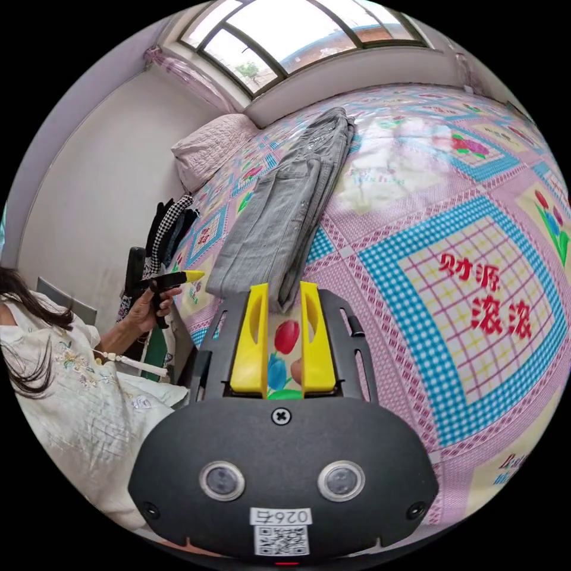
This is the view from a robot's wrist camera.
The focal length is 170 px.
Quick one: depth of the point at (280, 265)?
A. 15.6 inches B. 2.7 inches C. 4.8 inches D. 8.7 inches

D.

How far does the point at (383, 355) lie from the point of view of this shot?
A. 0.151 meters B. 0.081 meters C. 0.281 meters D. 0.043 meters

A.

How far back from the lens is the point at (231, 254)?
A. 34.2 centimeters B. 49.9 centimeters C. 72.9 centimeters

A.

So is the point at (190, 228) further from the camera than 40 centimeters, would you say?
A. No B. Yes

B.

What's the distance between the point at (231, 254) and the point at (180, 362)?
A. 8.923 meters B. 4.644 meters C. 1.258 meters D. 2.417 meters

C.

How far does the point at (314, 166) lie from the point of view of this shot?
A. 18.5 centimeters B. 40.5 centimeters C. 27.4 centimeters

C.

